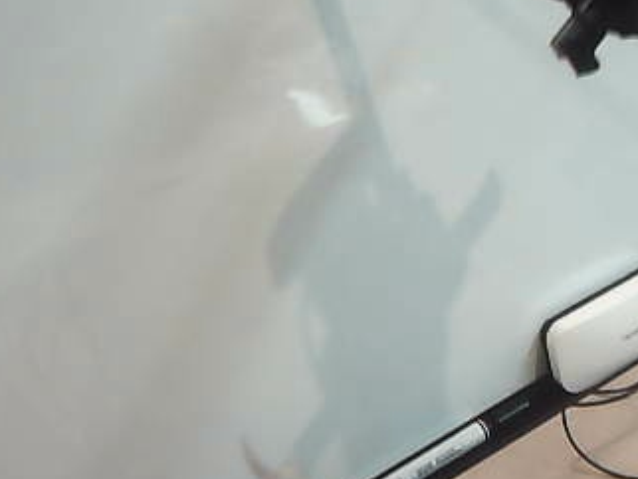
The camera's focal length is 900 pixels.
Operator: Find the real distance, not the image one, between pixel <345, 224> and pixel <345, 232>. Answer in metres.
Robot: 0.006 m
Operator: what depth is pixel <115, 458> at
A: 0.317 m
B: 0.175 m
C: 0.574 m
Robot: C
Operator: depth of pixel <345, 224>
A: 4.794 m
B: 1.185 m
C: 0.589 m
D: 2.383 m
Robot: C
